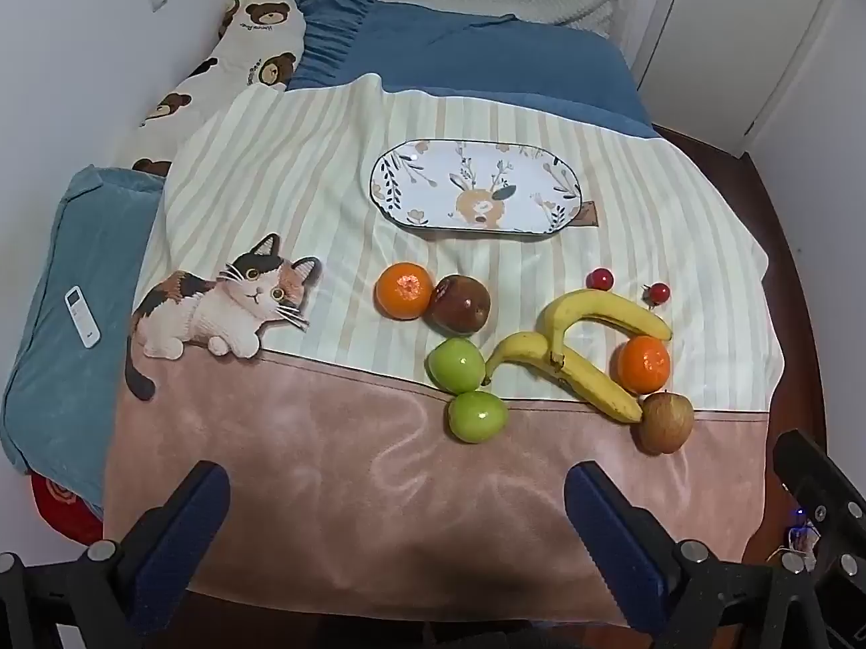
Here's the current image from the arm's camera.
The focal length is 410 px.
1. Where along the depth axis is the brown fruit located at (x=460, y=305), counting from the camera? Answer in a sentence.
Seen from the camera, the brown fruit located at (x=460, y=305) lies at a depth of 0.424m.
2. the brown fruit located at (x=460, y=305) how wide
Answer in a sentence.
The span of the brown fruit located at (x=460, y=305) from edge to edge is 0.063m.
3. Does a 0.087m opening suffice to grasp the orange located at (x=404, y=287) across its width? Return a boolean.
True
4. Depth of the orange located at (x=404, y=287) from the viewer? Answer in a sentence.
The camera sees the orange located at (x=404, y=287) at a depth of 0.442m.
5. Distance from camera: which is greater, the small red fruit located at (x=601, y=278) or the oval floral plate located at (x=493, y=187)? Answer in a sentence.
Comparing the oval floral plate located at (x=493, y=187) and the small red fruit located at (x=601, y=278), the more distant object is the oval floral plate.
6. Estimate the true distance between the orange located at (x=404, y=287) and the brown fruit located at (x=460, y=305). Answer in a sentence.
The orange located at (x=404, y=287) and the brown fruit located at (x=460, y=305) sit about 0.064m from each other.
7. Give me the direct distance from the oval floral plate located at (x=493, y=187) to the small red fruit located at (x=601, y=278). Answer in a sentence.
A string stretched from the oval floral plate located at (x=493, y=187) to the small red fruit located at (x=601, y=278) would measure 0.189m.
